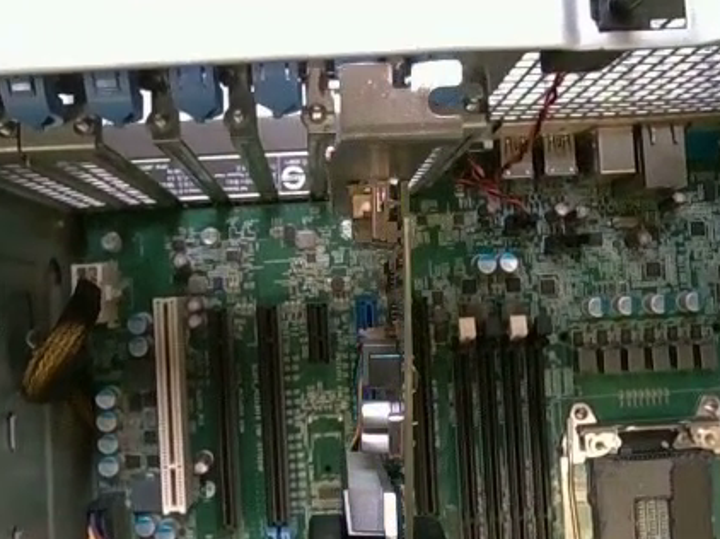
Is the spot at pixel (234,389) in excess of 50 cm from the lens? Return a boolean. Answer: false
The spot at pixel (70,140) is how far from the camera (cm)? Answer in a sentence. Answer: I'd estimate 17.1 cm.
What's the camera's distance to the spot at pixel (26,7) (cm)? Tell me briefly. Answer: Maybe 13.0 cm.
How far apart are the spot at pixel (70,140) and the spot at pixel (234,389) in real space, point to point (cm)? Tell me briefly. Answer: 13.8 cm or so.
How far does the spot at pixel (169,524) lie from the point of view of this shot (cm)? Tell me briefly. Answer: Depth: 27.0 cm.
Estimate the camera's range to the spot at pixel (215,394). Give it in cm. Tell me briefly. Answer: About 27.7 cm from the camera.
